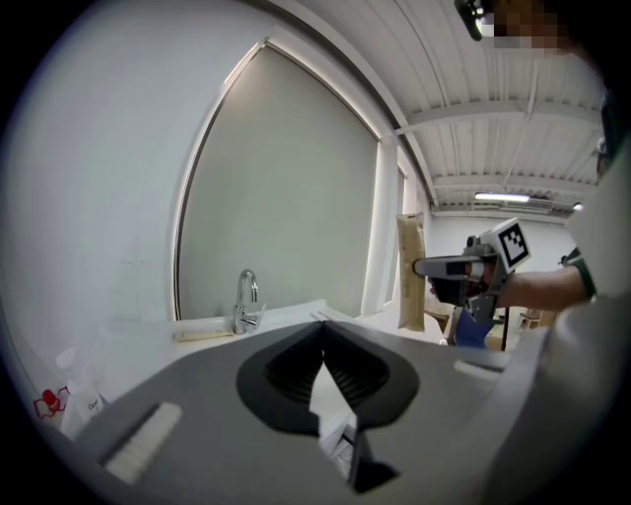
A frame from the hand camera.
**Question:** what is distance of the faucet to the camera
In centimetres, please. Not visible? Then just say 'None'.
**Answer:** I'd say 48 centimetres.

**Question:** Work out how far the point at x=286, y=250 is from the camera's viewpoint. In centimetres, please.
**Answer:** Roughly 83 centimetres.

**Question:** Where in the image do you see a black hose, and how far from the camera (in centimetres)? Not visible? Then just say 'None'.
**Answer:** None

